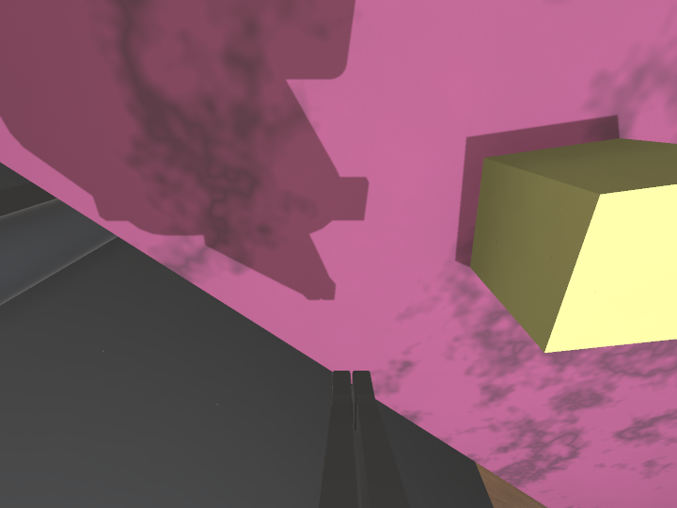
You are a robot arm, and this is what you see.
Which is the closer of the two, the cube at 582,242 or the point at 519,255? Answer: cube at 582,242
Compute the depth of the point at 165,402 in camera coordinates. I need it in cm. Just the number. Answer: 40.9
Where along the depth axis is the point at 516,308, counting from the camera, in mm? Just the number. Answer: 103
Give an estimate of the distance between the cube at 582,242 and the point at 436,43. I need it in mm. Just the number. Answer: 81
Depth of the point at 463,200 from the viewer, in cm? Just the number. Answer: 12.2
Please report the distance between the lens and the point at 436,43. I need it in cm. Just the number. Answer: 9.3
